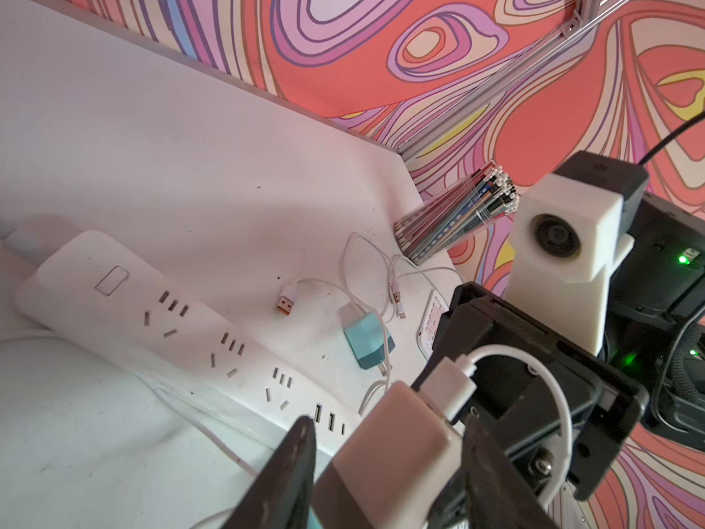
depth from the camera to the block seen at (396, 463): 10.2 cm
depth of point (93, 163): 22.7 cm
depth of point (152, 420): 19.4 cm
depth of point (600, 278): 14.1 cm
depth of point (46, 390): 16.9 cm
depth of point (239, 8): 34.9 cm
